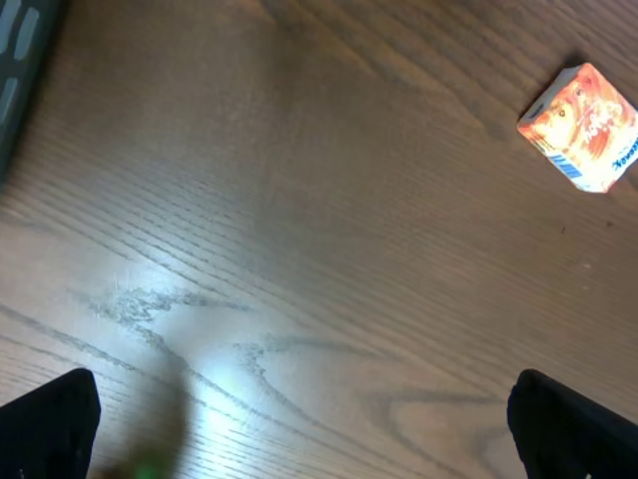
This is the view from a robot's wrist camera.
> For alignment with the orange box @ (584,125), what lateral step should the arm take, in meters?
right: 0.184 m
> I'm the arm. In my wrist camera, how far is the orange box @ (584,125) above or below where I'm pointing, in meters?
up: 0.017 m
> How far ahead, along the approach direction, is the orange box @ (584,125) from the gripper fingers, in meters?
0.213 m
